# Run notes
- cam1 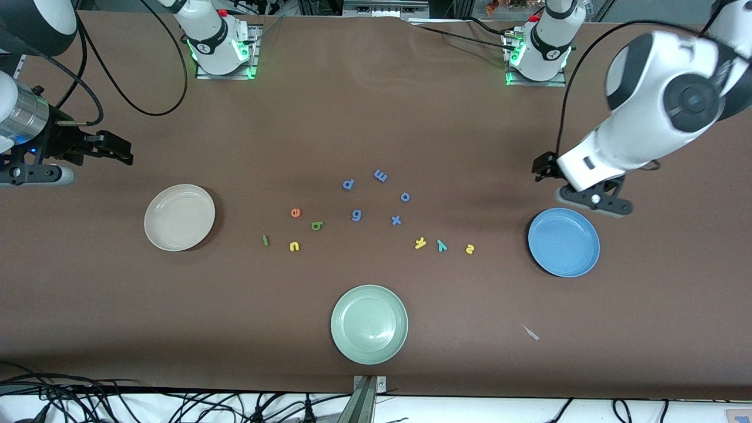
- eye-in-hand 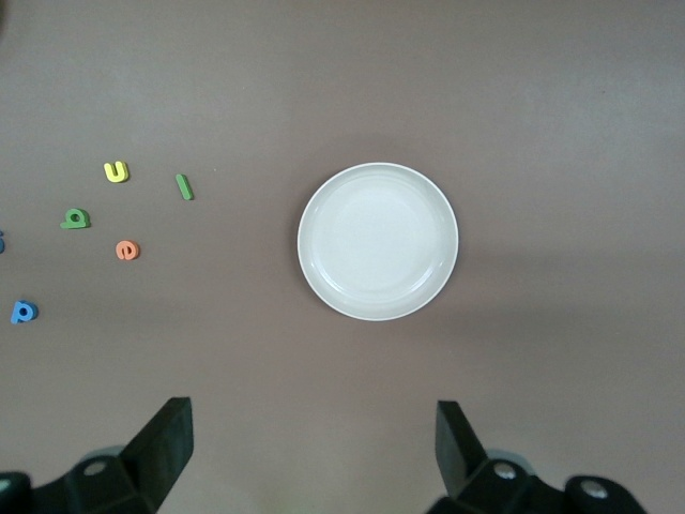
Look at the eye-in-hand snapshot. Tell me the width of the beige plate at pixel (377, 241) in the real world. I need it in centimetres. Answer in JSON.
{"answer_cm": 20.0}
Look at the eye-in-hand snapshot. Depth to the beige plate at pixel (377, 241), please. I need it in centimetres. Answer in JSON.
{"answer_cm": 53.1}
